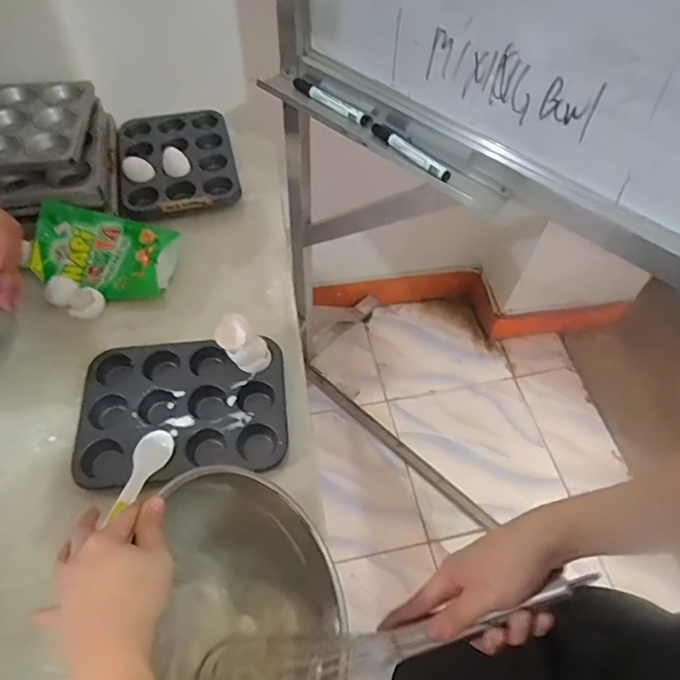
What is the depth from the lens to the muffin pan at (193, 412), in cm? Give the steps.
Edges: (78, 422), (286, 403)
True size across the line of sight ≈ 26.6 cm
Apparent size = √((286 − 78)² + (422 − 403)²) = 209 px
Focal length ≈ 520 px
Distance = focal length × true size / apparent size = 520 × 26.6 / 209 = 66.2 cm
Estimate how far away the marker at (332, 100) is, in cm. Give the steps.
Edges: (293, 80), (371, 124)
True size across the line of sight ≈ 13.0 cm
Apparent size = √((371 − 293)² + (124 − 80)²) = 90 px
Distance = focal length × true size / apparent size = 520 × 13.0 / 90 = 75.1 cm
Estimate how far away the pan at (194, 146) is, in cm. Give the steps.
Edges: (118, 176), (238, 176)
True size across the line of sight ≈ 21.1 cm
Apparent size = 238 − 118 = 120 px
Distance = focal length × true size / apparent size = 520 × 21.1 / 120 = 91.4 cm
